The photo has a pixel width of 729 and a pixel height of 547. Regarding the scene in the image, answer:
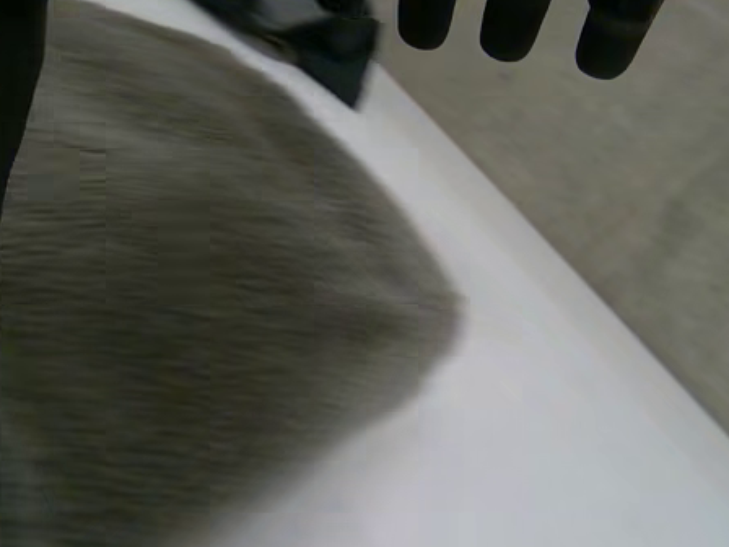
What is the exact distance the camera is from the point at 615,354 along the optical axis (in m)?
0.569

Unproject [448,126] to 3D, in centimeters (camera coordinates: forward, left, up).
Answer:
(80.8, -10.3, 18.3)

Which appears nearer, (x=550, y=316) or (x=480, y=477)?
(x=480, y=477)

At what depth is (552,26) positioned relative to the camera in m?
0.734

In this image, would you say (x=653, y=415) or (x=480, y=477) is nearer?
(x=480, y=477)

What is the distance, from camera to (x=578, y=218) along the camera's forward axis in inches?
28.23

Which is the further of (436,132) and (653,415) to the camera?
(436,132)

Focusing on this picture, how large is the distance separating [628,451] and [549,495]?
0.445 ft

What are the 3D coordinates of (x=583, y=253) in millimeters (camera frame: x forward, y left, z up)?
(713, -235, 22)

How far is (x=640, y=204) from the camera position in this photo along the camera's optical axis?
2.240 feet

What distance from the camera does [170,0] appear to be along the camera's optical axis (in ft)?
1.523

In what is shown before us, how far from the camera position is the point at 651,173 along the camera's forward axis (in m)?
0.676

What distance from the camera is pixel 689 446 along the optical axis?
512 mm

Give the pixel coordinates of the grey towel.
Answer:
(202, 311)

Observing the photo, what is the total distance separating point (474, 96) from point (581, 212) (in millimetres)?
194

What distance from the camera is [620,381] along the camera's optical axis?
51.5 centimetres

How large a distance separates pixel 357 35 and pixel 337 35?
0.030 metres

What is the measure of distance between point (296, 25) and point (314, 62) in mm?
52
